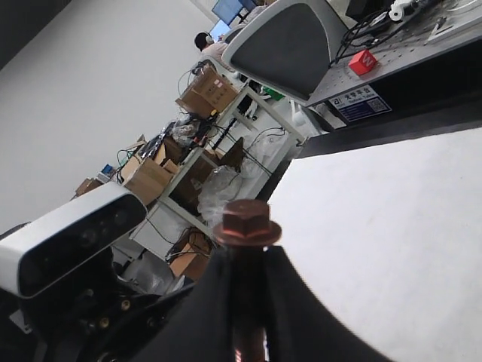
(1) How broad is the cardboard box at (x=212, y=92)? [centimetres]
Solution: about 26.7 centimetres
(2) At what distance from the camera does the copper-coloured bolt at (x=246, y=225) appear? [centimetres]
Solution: about 10.2 centimetres
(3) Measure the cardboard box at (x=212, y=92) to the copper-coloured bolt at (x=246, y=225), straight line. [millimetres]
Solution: about 2456 millimetres
